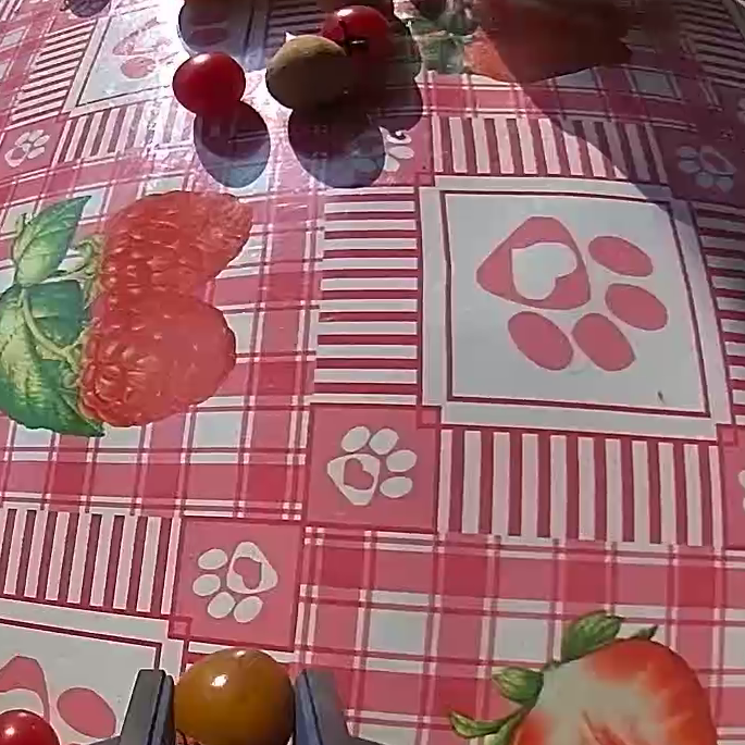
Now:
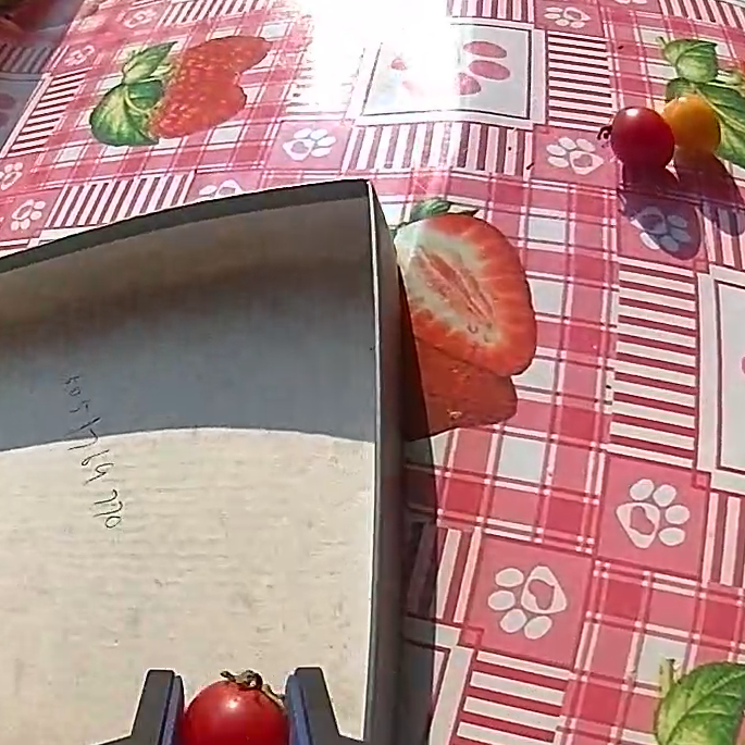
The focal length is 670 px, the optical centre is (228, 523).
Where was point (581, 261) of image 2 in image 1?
[24, 45]
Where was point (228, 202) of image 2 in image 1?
out of view
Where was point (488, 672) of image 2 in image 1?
out of view
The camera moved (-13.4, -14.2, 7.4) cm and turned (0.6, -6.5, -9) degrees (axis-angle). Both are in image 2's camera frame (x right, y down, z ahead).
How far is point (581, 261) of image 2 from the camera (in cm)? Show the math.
Same point in image 1: (24, 45)
Lens distortion: too large to triangulate
Estimated depth ≈ 16.8 cm
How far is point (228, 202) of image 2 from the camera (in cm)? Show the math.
Same point in image 1: out of view, so can't triangulate
Estimated depth ≈ 17.5 cm
